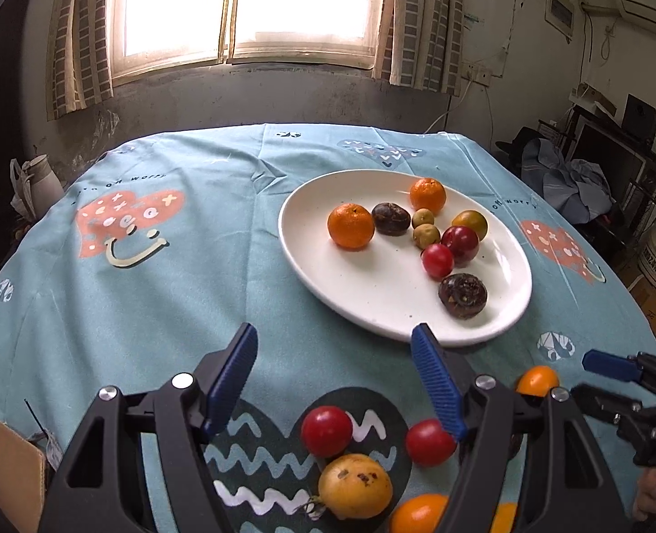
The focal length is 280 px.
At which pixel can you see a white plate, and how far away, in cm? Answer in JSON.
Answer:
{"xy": [369, 284], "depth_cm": 23.2}

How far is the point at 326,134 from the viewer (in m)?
0.508

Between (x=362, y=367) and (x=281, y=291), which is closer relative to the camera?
(x=362, y=367)

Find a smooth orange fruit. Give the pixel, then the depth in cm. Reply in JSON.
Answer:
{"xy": [536, 381], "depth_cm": 14.4}

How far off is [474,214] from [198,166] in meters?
0.369

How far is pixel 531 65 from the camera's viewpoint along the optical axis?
791 mm

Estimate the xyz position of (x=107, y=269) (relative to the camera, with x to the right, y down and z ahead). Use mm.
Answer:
(-209, 5, 201)

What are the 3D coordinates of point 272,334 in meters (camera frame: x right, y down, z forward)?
(-0.040, 0.049, 0.192)

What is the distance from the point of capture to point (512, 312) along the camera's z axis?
18.5 centimetres

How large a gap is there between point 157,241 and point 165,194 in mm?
88

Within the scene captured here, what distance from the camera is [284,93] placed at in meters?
0.863

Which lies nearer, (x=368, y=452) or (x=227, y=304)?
(x=368, y=452)

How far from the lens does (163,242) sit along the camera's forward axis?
23.7 centimetres

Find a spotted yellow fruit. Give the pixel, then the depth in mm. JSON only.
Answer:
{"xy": [356, 486], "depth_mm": 98}

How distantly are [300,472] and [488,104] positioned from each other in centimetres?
141.4

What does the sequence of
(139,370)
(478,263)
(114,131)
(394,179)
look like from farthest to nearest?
(114,131)
(394,179)
(478,263)
(139,370)

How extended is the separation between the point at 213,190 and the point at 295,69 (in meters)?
0.792

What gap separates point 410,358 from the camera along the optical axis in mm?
187

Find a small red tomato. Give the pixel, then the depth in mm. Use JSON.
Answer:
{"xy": [437, 261], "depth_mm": 229}

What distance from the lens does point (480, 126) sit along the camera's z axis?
3.350ft

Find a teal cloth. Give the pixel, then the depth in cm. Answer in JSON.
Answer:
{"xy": [162, 293], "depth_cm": 19.9}

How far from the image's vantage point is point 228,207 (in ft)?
0.956
